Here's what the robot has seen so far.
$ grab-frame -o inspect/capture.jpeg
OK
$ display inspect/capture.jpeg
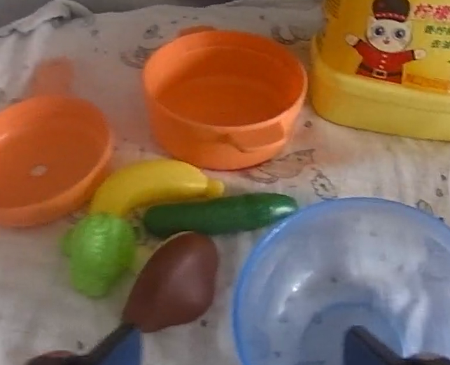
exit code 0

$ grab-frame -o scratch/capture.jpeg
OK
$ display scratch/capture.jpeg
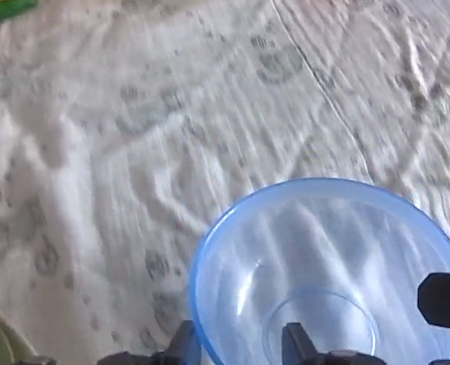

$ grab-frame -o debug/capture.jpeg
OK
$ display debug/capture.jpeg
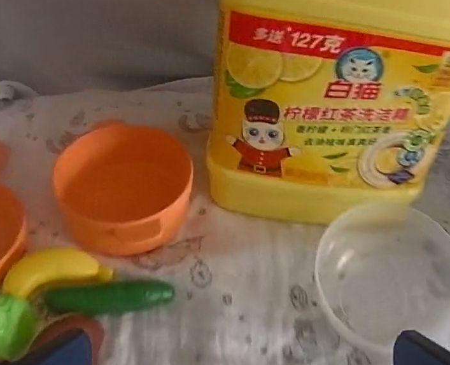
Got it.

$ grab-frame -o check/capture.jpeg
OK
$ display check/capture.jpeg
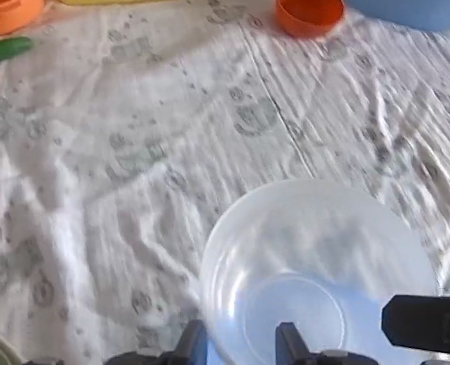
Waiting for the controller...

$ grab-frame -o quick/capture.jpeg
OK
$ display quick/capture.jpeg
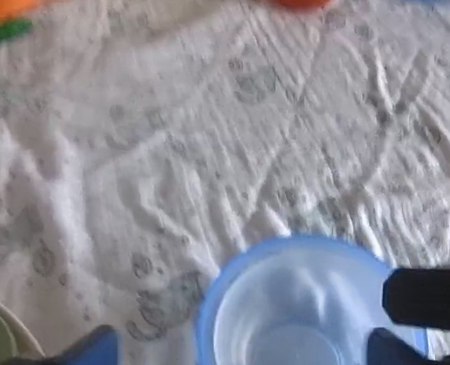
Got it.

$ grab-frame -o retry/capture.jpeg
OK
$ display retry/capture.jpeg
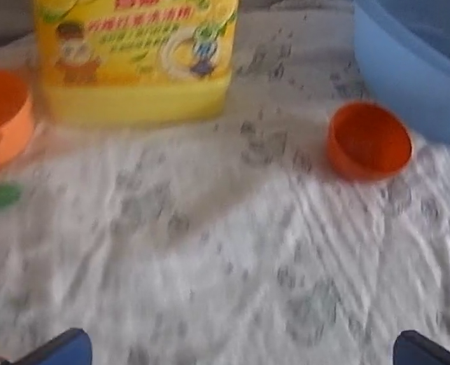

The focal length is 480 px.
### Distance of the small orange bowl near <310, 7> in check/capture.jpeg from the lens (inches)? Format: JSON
{"value_in": 17.1}

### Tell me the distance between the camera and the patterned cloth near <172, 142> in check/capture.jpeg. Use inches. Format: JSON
{"value_in": 13.2}

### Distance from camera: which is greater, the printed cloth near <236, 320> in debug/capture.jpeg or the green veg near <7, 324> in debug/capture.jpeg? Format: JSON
{"value": "printed cloth"}

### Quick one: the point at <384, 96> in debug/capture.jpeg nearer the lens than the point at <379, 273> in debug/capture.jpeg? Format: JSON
{"value": true}

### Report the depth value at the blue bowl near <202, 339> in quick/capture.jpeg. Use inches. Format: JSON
{"value_in": 7.5}

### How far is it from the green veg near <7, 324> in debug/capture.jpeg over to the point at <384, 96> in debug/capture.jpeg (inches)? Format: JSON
{"value_in": 9.4}

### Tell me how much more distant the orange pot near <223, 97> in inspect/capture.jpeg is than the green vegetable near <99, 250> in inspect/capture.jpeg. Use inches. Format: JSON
{"value_in": 3.6}

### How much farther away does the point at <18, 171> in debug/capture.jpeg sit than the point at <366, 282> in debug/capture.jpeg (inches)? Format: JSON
{"value_in": 2.0}

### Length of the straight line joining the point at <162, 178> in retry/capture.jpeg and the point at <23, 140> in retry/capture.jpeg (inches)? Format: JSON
{"value_in": 4.4}

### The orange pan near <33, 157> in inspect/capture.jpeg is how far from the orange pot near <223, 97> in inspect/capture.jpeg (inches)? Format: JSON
{"value_in": 4.8}

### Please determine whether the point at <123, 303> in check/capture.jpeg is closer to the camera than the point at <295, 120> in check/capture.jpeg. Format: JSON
{"value": true}

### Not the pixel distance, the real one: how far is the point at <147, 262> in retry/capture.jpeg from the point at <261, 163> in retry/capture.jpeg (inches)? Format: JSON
{"value_in": 4.6}

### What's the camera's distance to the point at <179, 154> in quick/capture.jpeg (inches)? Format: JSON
{"value_in": 12.2}

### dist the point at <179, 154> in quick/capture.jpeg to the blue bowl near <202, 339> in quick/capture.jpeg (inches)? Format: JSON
{"value_in": 5.8}

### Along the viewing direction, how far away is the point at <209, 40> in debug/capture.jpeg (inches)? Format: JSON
{"value_in": 15.8}

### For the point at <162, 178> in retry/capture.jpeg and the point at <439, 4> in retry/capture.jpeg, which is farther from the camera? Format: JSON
{"value": "point at <439, 4> in retry/capture.jpeg"}

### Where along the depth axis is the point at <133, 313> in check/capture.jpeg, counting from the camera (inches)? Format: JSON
{"value_in": 9.9}

